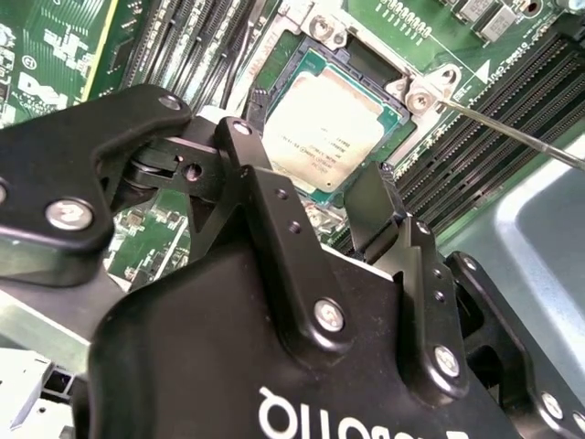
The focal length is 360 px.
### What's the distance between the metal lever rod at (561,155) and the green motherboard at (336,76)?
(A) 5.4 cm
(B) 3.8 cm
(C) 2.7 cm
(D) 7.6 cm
(D)

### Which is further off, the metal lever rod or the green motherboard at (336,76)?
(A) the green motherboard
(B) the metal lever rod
(A)

